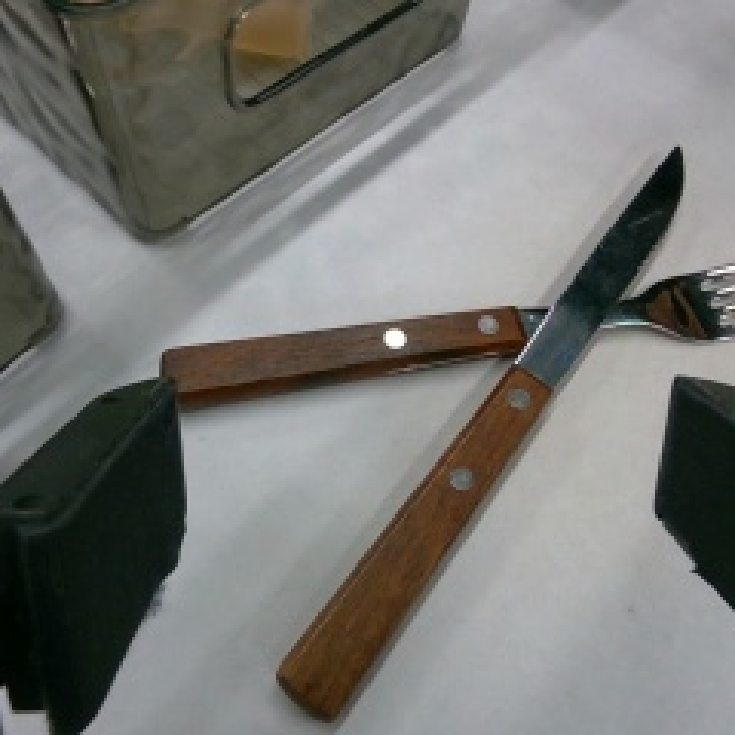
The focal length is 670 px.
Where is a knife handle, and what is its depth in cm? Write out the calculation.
Pixel: (332, 656)
Endpoints: (390, 520), (441, 559)
Size in pixels = sqrt((441 - 390)^2 + (559 - 520)^2) = 64 px
Physical size ≈ 1.5 cm
Distance from the camera = focal length * physical size / size in pixels = 670 * 1.5 / 64 = 15.7 cm
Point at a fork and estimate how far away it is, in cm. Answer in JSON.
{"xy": [712, 304], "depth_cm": 20.5}
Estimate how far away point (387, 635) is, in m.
0.15
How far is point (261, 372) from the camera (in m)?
0.17
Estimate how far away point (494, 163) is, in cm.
22.5
